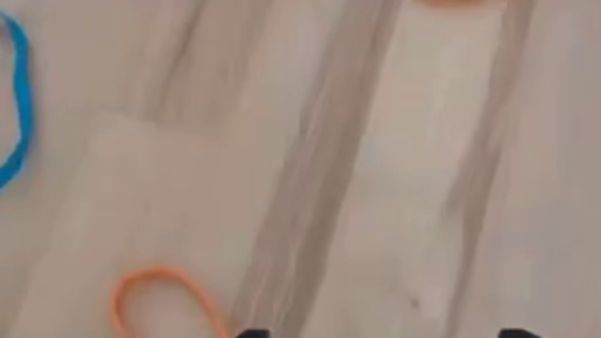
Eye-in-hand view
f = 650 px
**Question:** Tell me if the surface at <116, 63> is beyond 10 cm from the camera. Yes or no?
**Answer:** Yes.

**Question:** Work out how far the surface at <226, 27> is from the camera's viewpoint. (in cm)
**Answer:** 24.5 cm.

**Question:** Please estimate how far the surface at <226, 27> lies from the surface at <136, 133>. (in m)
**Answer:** 0.051 m.

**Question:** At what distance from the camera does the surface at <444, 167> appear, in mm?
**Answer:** 221 mm.

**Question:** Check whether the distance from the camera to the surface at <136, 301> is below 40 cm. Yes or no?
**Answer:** Yes.

